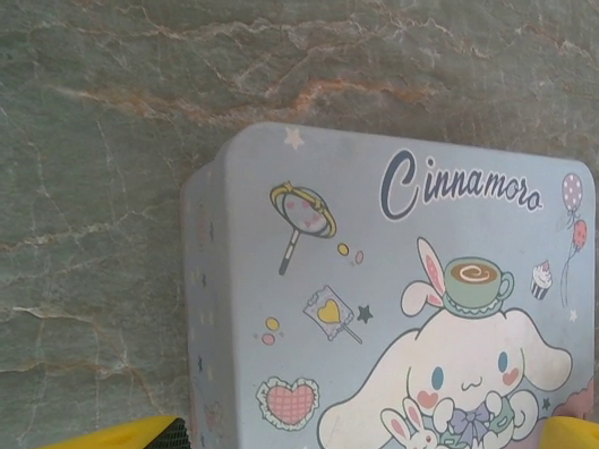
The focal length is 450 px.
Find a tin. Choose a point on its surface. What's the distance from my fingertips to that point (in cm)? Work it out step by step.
Where the fingertips would meet: at (362, 437), depth ≈ 9.4 cm
Tin: at (385, 328), depth ≈ 14.4 cm
Forward = object depth − fingertip depth = 14.4 − 9.4 = 5.0 cm
Right of the fingertips ≈ 0.8 cm
Down from the fingertips ≈ -1.7 cm
Distance = √(forward² + right² + down²) = √(5.0² + 0.8² + (-1.7)²) = 5.3 cm
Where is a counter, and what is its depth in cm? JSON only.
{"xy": [102, 169], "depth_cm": 16.5}
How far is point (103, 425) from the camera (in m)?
0.168
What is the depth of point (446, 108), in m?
0.257
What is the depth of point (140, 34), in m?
0.170
